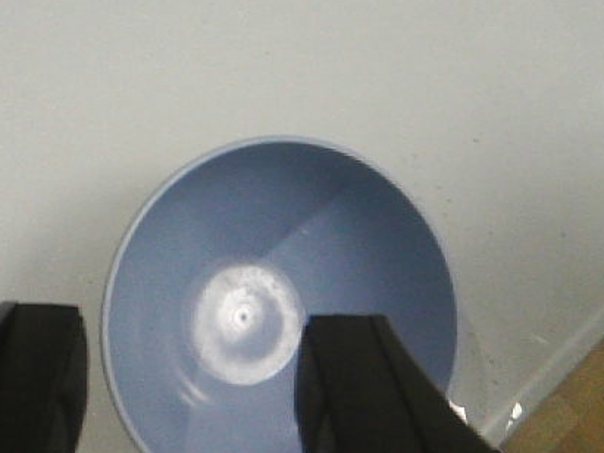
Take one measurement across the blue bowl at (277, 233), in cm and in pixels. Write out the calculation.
Real span ≈ 13.2 cm
Opposite edges: (138, 445), (401, 193)
Span in the image = √((401 − 138)² + (445 − 193)²) = 364 px
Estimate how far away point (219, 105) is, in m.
0.34
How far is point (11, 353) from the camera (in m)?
0.10
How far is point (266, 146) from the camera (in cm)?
26.3
